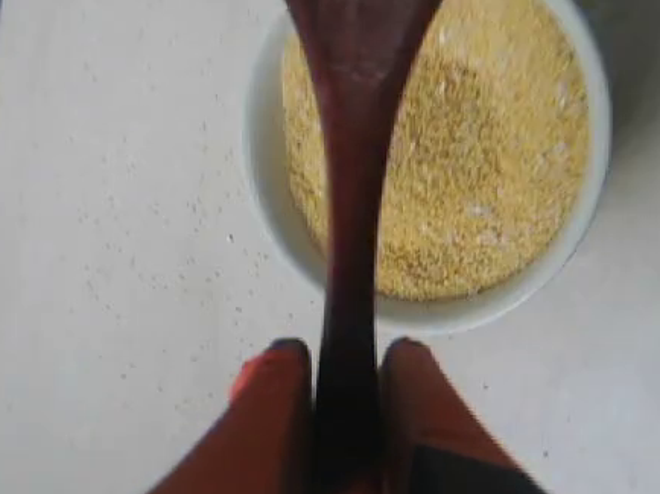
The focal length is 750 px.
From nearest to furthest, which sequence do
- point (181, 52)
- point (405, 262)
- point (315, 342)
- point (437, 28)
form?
point (437, 28) → point (405, 262) → point (315, 342) → point (181, 52)

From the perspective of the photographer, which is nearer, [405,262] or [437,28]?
[437,28]

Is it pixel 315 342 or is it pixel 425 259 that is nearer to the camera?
pixel 425 259

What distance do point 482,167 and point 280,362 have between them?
0.132 meters

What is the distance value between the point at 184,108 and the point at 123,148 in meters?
0.048

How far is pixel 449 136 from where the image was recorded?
0.225 meters

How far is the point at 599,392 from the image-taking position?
0.825 feet

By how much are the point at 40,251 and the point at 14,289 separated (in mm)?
36

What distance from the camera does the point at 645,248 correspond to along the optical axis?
23.6 cm

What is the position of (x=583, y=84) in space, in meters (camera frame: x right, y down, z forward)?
(0.067, -0.043, 0.195)

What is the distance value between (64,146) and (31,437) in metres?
0.173

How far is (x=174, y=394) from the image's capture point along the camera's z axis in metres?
0.375

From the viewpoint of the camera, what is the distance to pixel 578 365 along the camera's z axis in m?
0.254

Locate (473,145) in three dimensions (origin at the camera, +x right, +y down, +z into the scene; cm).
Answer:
(4.3, -3.0, 22.1)

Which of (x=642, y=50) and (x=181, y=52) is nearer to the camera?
(x=642, y=50)

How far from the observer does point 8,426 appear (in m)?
0.465

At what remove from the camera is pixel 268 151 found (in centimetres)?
25.9

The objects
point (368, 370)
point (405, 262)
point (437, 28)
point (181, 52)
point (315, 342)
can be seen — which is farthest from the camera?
point (181, 52)

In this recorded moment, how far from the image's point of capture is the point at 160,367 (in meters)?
0.379

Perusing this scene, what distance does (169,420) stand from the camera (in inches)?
14.89

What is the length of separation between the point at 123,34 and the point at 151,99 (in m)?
0.038

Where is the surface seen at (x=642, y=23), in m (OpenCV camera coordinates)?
(0.097, -0.069, 0.228)

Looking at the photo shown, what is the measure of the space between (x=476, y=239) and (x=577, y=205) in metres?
0.035
